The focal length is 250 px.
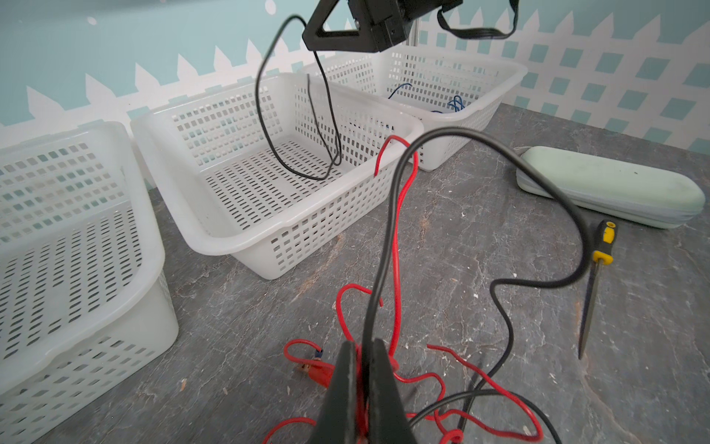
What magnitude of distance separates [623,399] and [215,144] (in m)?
0.566

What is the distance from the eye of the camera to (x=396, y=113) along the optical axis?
313 mm

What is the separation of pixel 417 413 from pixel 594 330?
0.583 ft

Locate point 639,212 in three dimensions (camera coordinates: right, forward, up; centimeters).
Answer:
(32.7, 29.0, 0.1)

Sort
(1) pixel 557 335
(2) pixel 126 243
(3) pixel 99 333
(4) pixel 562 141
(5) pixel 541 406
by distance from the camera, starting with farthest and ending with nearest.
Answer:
1. (4) pixel 562 141
2. (2) pixel 126 243
3. (1) pixel 557 335
4. (5) pixel 541 406
5. (3) pixel 99 333

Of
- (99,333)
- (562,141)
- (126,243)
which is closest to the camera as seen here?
(99,333)

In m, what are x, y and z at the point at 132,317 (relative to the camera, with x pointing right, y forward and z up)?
(-0.158, 0.173, -0.067)

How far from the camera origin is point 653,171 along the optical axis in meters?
0.301

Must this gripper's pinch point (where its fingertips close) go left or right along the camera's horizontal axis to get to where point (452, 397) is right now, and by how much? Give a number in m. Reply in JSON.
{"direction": "right", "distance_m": 0.073}

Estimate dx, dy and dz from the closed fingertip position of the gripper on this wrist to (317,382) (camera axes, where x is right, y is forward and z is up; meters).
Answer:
(-0.035, 0.114, -0.081)

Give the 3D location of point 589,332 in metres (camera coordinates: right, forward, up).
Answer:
(0.207, 0.224, -0.100)

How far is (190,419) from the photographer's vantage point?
19.6 cm

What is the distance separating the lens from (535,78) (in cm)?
55.0

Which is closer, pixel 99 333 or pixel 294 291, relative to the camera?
pixel 99 333

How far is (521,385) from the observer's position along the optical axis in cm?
19.9

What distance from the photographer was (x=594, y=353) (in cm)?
21.1

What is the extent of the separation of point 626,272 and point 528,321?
5.18 inches

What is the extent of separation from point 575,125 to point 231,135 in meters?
0.650

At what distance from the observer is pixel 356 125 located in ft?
1.212

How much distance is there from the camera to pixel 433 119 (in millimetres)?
303

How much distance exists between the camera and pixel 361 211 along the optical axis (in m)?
0.315

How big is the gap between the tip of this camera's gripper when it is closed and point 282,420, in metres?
0.151

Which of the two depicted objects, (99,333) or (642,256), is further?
(642,256)

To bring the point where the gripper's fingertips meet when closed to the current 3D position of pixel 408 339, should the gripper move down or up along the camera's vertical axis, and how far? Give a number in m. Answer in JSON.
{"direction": "down", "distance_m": 0.057}

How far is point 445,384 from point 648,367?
0.166 metres

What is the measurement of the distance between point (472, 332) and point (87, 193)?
0.523 m

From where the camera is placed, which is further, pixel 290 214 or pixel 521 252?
pixel 521 252
